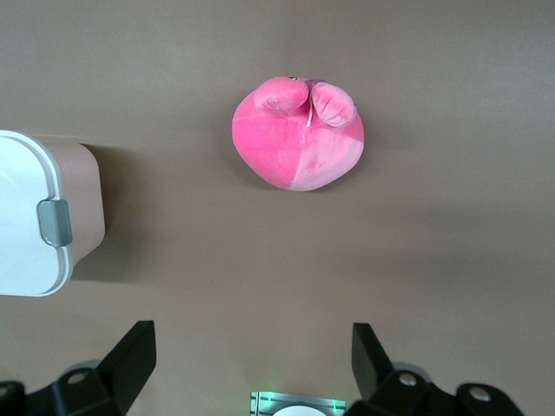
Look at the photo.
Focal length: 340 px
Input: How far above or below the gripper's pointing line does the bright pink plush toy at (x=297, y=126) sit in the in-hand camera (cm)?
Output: up 13.0 centimetres
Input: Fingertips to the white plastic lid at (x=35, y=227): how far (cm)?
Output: approx. 42.9 centimetres
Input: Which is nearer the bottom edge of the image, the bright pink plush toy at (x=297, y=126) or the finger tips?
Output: the finger tips
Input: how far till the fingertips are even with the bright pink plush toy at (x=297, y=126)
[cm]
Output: approx. 25.1 centimetres
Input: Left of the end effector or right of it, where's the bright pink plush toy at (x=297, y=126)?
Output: right
